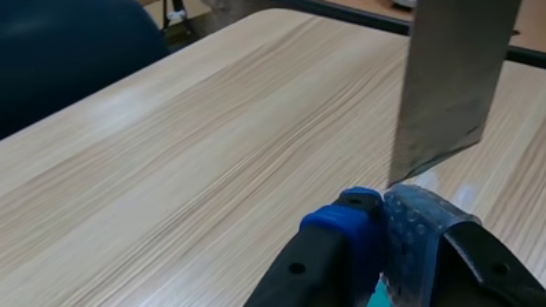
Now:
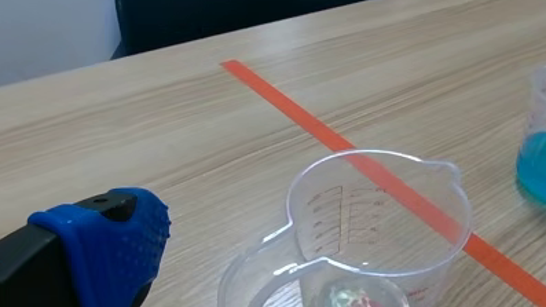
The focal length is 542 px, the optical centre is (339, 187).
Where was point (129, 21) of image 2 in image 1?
out of view
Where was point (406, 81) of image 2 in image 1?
[157, 221]
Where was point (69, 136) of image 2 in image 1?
out of view
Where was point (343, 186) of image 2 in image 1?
out of view
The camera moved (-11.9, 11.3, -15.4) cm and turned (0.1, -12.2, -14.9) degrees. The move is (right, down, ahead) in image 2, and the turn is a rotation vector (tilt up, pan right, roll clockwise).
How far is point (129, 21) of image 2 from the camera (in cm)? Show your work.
Match in image 1: out of view, so can't triangulate
Estimated depth ≈ 60.8 cm
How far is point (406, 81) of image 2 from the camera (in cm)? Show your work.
Match in image 1: (157, 221)
Lens distortion: small
Without the rotation = (157, 221) rotated by (-0.1, 12.2, 14.9) degrees = (275, 189)
Parallax in x = 275 - 406 = -131 px
Pixels from centre = 275 - 339 = -64 px
Depth = (focal length × move right - pixels from centre × move ahead) / parallax = (542 × (-11.9) - (-64) × (-15.4)) / (-131) = (-6449.8 - 985.6) / (-131) = -7435.4 / (-131) = 56.8 cm
